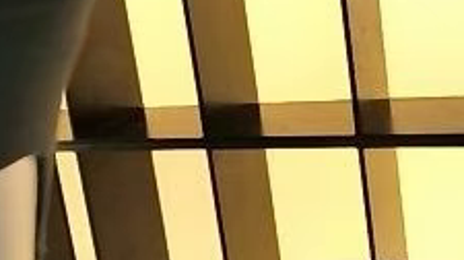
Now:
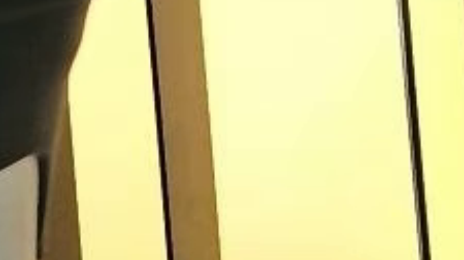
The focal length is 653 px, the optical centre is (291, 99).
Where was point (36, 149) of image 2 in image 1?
on the gripper
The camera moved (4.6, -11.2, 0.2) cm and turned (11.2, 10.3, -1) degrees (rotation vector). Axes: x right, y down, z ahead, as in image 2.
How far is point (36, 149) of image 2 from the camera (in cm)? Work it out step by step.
Same point in image 1: it moves with the camera, so can't triangulate
Depth: about 7.2 cm
